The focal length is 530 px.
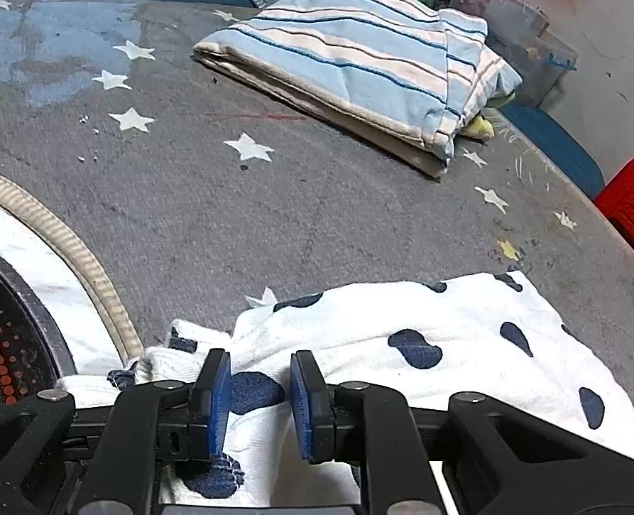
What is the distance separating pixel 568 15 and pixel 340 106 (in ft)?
5.555

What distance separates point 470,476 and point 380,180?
27.8 centimetres

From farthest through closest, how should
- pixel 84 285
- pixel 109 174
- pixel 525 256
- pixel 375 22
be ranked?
pixel 375 22 → pixel 525 256 → pixel 109 174 → pixel 84 285

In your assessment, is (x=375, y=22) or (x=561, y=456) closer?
(x=561, y=456)

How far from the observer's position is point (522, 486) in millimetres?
70

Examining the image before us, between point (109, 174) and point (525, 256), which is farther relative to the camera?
point (525, 256)

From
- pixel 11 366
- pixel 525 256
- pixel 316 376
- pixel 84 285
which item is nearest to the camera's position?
pixel 316 376

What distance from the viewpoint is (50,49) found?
0.311 meters

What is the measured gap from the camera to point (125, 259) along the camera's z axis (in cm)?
22.1

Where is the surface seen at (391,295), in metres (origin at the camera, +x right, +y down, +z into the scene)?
(0.028, 0.014, 0.200)

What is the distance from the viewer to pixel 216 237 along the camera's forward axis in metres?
0.252

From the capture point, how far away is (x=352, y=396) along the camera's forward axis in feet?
0.355

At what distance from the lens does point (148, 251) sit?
0.752 feet

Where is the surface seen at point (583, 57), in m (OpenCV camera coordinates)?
(0.945, -0.676, 1.590)

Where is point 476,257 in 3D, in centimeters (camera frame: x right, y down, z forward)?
(10.2, 0.1, 33.0)

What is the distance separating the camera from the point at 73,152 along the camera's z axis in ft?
0.826

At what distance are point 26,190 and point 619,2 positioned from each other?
6.142 ft

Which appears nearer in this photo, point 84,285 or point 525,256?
point 84,285

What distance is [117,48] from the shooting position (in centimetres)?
34.2

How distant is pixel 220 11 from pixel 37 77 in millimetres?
231

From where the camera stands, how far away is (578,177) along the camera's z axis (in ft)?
4.598

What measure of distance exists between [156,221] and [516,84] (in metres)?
0.363

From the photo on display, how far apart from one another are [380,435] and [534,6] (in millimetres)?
2022
